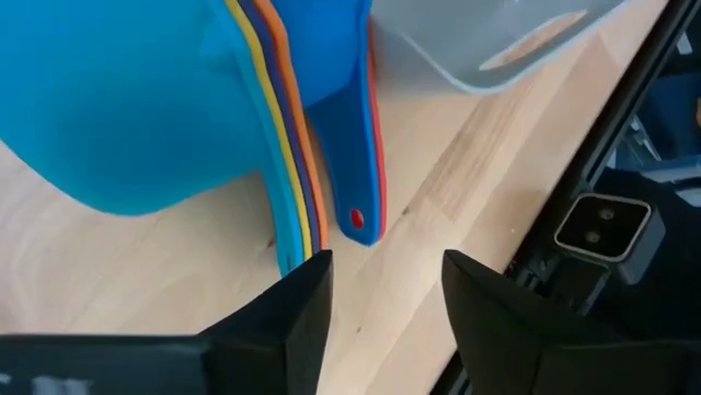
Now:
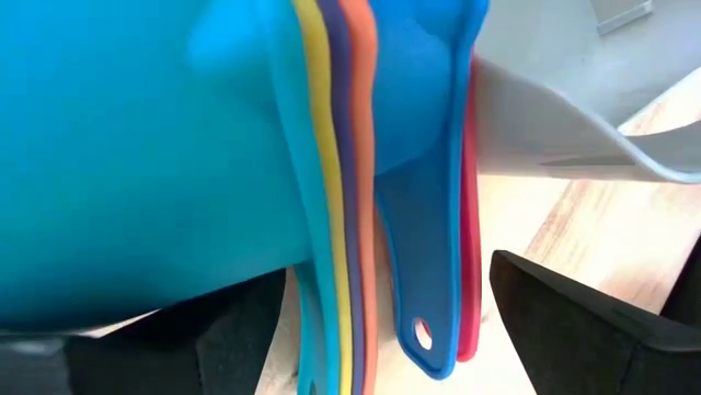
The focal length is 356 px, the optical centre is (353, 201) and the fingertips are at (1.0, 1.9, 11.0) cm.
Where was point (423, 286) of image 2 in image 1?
[353, 186]
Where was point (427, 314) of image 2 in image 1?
[358, 204]
